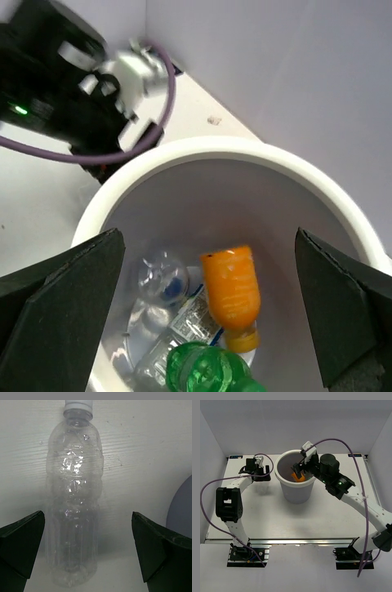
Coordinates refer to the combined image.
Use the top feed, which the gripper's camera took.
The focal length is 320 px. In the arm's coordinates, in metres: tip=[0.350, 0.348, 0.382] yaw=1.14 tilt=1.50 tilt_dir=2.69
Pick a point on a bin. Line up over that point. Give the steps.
Bin: pixel (230, 151)
Spot straight below the gripper: (162, 352)
Offset right in the image: about 0.032 m
Offset up in the image: about 0.140 m
Image right, in the arm's axes = (cos(yaw), sin(yaw)) = (cos(1.14), sin(1.14)) = (0.418, 0.909)
Image up, in the arm's axes = (-sin(yaw), cos(yaw)) = (-0.909, 0.418)
Move = offset right * image right + offset up * image up = 0.032 * (0.418, 0.909) + 0.140 * (-0.909, 0.418) = (-0.114, 0.088) m
New position = tip + move = (0.350, 0.348) + (-0.114, 0.088) = (0.236, 0.436) m
Distance to move = sqrt((-0.114)^2 + 0.088^2) = 0.144 m
Lined up before moving (within 0.02 m)? 0.144 >= 0.02, so no
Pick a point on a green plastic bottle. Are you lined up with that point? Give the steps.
Green plastic bottle: pixel (206, 371)
Spot straight below the gripper: (162, 352)
Offset right in the image: about 0.033 m
Offset up in the image: about -0.034 m
Image right, in the arm's axes = (cos(yaw), sin(yaw)) = (cos(1.14), sin(1.14)) = (0.418, 0.909)
Image up, in the arm's axes = (-sin(yaw), cos(yaw)) = (-0.909, 0.418)
Move = offset right * image right + offset up * image up = 0.033 * (0.418, 0.909) + (-0.034) * (-0.909, 0.418) = (0.045, 0.016) m
New position = tip + move = (0.350, 0.348) + (0.045, 0.016) = (0.395, 0.364) m
Distance to move = sqrt(0.045^2 + 0.016^2) = 0.048 m
Lined up (within 0.02 m)? 0.048 >= 0.02, so no
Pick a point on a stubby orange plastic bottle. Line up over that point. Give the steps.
Stubby orange plastic bottle: pixel (234, 294)
Spot straight below the gripper: (162, 352)
Offset right in the image: about 0.067 m
Offset up in the image: about 0.046 m
Image right, in the arm's axes = (cos(yaw), sin(yaw)) = (cos(1.14), sin(1.14)) = (0.418, 0.909)
Image up, in the arm's axes = (-sin(yaw), cos(yaw)) = (-0.909, 0.418)
Move = offset right * image right + offset up * image up = 0.067 * (0.418, 0.909) + 0.046 * (-0.909, 0.418) = (-0.014, 0.080) m
New position = tip + move = (0.350, 0.348) + (-0.014, 0.080) = (0.336, 0.428) m
Distance to move = sqrt((-0.014)^2 + 0.080^2) = 0.081 m
Lined up before moving (within 0.02 m)? 0.081 >= 0.02, so no
